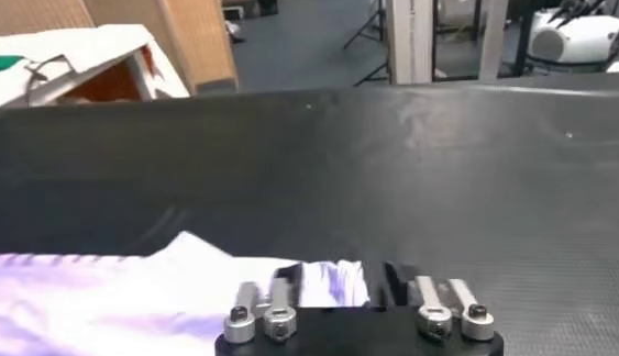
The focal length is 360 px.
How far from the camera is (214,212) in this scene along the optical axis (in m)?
0.31

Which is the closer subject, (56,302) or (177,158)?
(56,302)

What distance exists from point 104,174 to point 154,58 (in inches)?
38.67

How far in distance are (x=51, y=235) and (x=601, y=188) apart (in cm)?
44.5

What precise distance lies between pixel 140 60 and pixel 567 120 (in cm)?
121.5

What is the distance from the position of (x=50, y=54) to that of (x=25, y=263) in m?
0.80

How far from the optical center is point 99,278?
0.26 metres

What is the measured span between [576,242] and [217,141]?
1.120 feet

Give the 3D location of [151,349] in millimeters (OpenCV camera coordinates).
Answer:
(-91, 99, 211)

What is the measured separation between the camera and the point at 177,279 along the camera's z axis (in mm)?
250

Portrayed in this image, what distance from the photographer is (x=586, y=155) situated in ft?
0.95

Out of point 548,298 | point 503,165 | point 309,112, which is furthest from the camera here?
point 309,112

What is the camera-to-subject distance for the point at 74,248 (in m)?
0.30

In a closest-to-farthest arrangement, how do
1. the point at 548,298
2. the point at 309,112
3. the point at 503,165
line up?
the point at 548,298 → the point at 503,165 → the point at 309,112

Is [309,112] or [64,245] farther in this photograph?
[309,112]

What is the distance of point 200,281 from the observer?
245 millimetres

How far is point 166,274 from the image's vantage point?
0.26 m

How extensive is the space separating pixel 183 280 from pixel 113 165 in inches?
8.35

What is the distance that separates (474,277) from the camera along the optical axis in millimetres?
216

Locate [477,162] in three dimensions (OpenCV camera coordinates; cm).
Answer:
(14.6, -1.4, 30.5)

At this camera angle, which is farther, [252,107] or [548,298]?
[252,107]

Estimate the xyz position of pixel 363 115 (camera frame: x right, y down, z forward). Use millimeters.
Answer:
(60, -69, 402)

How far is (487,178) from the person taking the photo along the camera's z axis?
28.6cm
